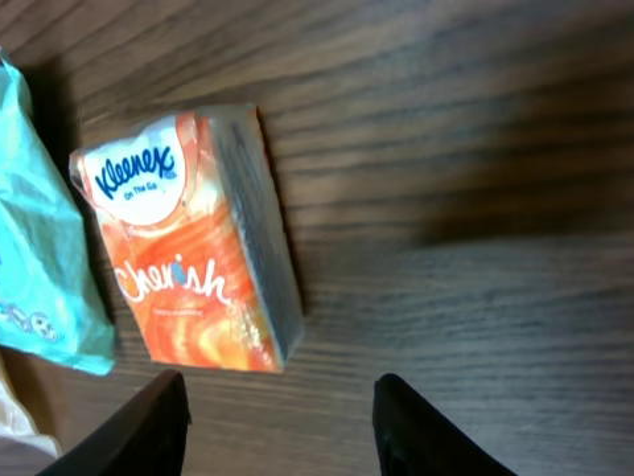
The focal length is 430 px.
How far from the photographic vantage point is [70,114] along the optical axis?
0.14 m

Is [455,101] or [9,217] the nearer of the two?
[455,101]

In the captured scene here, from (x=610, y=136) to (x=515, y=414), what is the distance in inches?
3.23

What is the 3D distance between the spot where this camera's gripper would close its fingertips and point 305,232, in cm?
5.2

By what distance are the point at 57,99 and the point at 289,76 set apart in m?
0.09

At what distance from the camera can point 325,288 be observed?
137 millimetres

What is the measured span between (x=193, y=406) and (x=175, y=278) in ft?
0.30

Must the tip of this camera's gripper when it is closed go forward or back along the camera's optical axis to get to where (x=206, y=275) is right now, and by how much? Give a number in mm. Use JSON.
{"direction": "forward", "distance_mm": 19}

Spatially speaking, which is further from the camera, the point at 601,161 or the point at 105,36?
the point at 105,36

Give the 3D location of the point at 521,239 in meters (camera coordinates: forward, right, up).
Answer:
(0.112, 0.051, 0.000)

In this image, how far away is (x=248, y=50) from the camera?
0.378ft

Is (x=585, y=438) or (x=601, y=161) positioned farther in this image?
(x=585, y=438)

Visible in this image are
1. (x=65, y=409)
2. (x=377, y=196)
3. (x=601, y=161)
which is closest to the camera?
(x=601, y=161)

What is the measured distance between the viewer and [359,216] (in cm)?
12.3

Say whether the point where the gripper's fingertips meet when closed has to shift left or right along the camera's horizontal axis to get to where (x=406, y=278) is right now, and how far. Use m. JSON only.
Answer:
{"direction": "right", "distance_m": 0.033}

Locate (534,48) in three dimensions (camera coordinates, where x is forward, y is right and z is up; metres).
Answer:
(0.095, 0.047, 0.041)

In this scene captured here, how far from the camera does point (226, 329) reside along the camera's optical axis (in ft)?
0.39

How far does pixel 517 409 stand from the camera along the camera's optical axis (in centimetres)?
13.0

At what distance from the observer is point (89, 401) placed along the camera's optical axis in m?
0.21

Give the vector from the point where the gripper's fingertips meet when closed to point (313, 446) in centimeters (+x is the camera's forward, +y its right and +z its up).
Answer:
(7.3, 0.6, -4.7)

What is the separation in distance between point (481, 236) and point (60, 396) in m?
0.23

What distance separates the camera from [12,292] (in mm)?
164

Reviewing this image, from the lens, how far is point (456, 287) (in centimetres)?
12.2

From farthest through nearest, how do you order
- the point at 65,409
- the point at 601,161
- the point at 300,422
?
the point at 65,409
the point at 300,422
the point at 601,161

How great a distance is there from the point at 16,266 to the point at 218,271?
98 mm

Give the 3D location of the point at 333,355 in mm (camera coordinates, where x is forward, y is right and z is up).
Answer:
(146, 5, -40)
